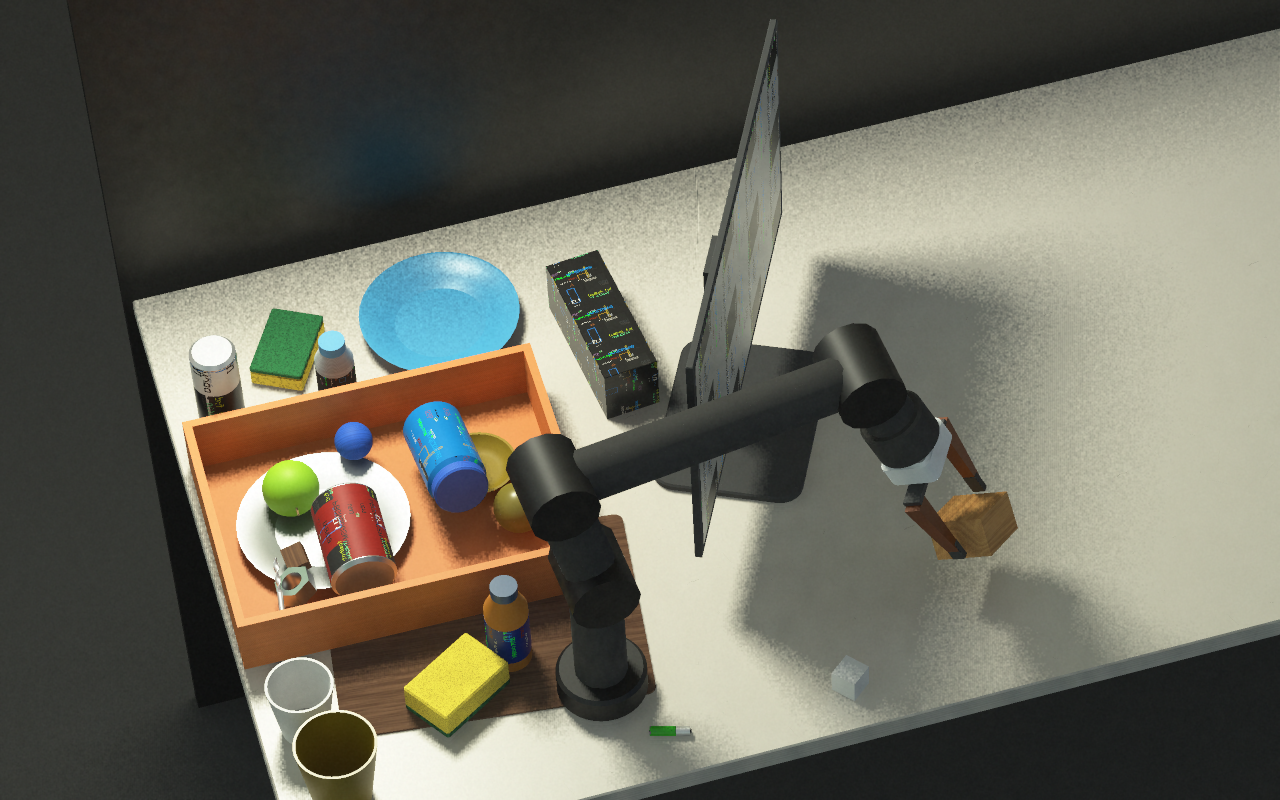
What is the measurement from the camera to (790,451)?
5367mm

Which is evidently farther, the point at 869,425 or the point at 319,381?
the point at 319,381

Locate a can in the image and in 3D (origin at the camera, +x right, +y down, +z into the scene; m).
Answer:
(215, 376), at (-0.471, -0.026, 5.326)

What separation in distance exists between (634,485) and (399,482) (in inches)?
20.63

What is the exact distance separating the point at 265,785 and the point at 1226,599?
56.42 inches

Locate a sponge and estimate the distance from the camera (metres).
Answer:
[456,685], 5.139 metres

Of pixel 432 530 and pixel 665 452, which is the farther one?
pixel 432 530

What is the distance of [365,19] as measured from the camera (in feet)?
17.49

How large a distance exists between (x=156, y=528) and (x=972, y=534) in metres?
1.57

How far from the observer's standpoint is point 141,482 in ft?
21.03

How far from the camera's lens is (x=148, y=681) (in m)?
6.20

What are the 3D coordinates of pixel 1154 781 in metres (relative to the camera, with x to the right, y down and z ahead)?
(0.647, 0.479, 6.032)

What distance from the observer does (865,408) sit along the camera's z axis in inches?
196.58

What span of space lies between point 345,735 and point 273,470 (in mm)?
370

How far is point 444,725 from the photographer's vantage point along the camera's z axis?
16.811ft

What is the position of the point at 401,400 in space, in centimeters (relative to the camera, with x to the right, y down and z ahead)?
(-26.8, 0.1, 539.7)

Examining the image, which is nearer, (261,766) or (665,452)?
(665,452)

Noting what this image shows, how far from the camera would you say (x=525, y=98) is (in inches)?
216.41

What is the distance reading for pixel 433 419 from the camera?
5.31 metres
